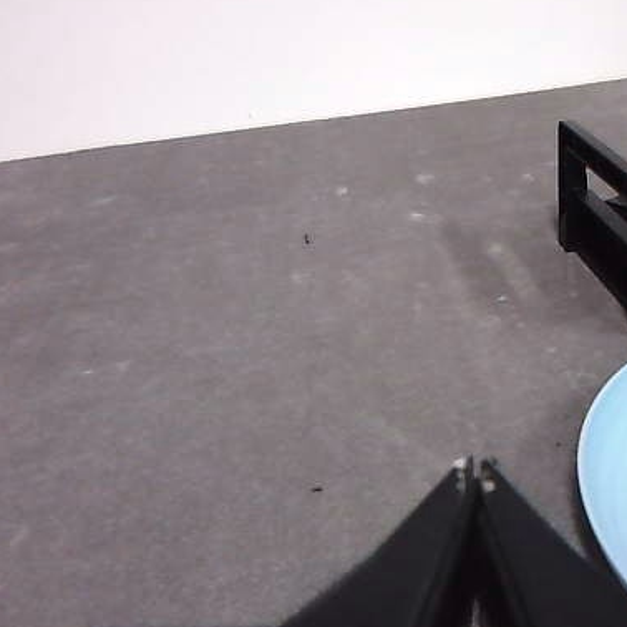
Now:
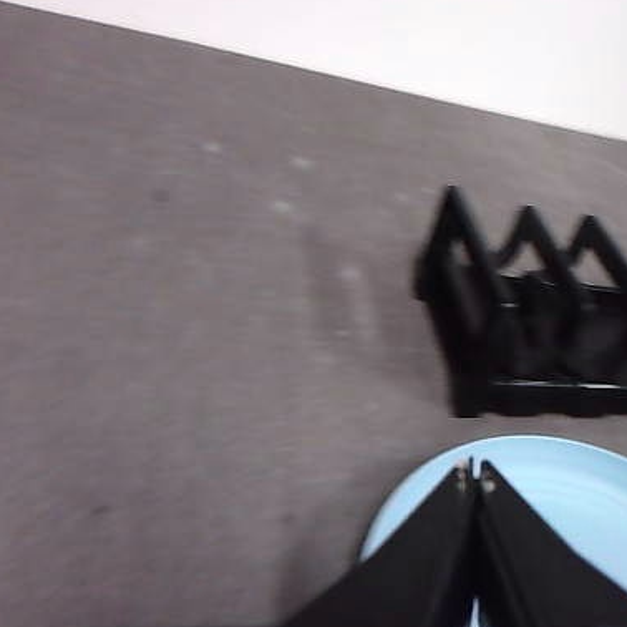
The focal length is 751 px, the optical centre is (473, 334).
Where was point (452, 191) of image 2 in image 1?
[562, 124]
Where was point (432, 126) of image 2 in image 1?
[539, 114]
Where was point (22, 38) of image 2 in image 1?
[165, 162]
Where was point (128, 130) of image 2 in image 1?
[267, 199]
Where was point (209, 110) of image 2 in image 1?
[332, 164]
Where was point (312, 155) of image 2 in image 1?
[432, 169]
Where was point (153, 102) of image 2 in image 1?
[283, 173]
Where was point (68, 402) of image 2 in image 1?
[266, 412]
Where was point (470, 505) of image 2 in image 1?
on the gripper
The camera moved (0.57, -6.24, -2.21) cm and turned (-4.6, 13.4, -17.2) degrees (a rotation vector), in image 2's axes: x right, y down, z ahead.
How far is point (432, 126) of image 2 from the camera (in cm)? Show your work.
Match in image 1: (539, 114)
Lens distortion: small
With the camera's turn undone = (539, 114) rotated by (4.6, -13.4, 17.2) degrees = (438, 52)
Shift in y = 52 − 126 = -74 px
Pixels from centre = 52 − 334 = -282 px
Depth = (focal length × move down − pixels from centre × move ahead) / shift = (751 × (-6.24) − (-282) × (-2.21)) / (-74) = (-4686.24 − 623.22) / (-74) = -5309.46 / (-74) = 71.7 cm
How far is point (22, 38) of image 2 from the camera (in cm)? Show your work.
Match in image 1: (165, 162)
Lens distortion: small
With the camera's turn undone = (165, 162) rotated by (4.6, -13.4, 17.2) degrees = (13, -56)
Shift in y = -56 − 38 = -94 px
Pixels from centre = -56 − 334 = -390 px
Depth = (focal length × move down − pixels from centre × move ahead) / shift = (751 × (-6.24) − (-390) × (-2.21)) / (-94) = (-4686.24 − 861.9) / (-94) = -5548.14 / (-94) = 59.0 cm
